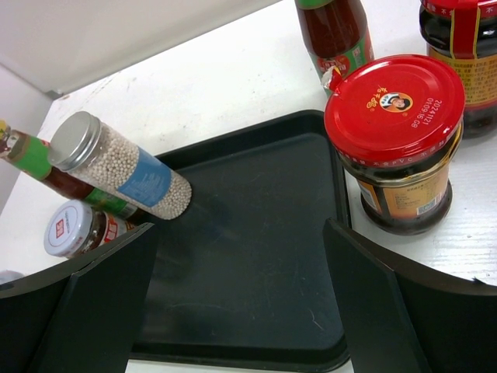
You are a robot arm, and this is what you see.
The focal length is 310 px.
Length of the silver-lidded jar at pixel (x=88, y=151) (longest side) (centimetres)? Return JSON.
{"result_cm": 15.4}
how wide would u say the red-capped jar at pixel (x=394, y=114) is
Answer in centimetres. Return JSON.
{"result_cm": 6.3}
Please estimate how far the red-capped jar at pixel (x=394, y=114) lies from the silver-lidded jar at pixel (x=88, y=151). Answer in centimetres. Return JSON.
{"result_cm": 24.3}
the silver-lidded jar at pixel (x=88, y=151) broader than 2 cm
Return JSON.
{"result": true}
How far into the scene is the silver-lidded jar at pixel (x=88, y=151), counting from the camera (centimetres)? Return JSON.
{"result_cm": 26.7}
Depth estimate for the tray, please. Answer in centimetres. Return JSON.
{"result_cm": 29.2}
